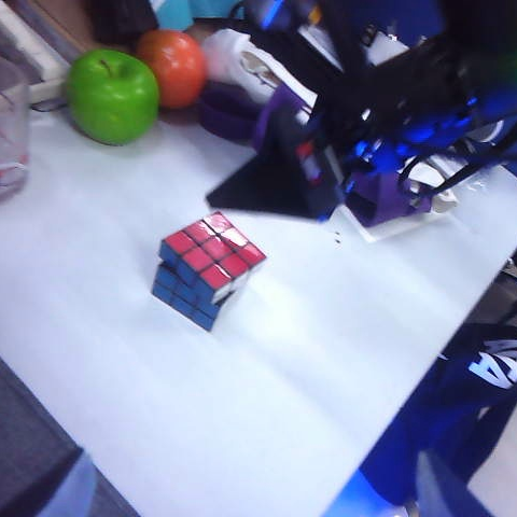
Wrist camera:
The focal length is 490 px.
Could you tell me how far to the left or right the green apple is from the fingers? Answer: left 0.16 m
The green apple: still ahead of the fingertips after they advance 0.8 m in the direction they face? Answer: no
